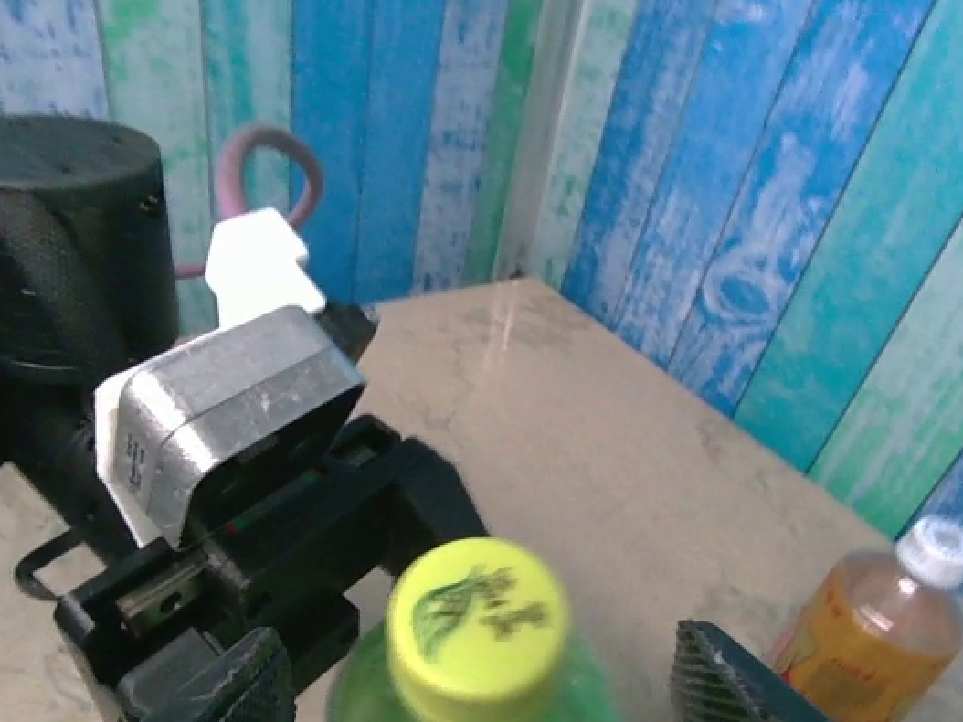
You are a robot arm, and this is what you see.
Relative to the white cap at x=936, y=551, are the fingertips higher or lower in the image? Lower
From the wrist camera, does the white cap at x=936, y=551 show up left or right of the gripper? Right
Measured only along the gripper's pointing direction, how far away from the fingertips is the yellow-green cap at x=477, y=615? 1.7 centimetres
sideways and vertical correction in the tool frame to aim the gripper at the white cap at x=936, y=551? Right: 21.2 centimetres; down: 13.4 centimetres
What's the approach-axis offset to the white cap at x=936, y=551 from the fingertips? 19.6 centimetres
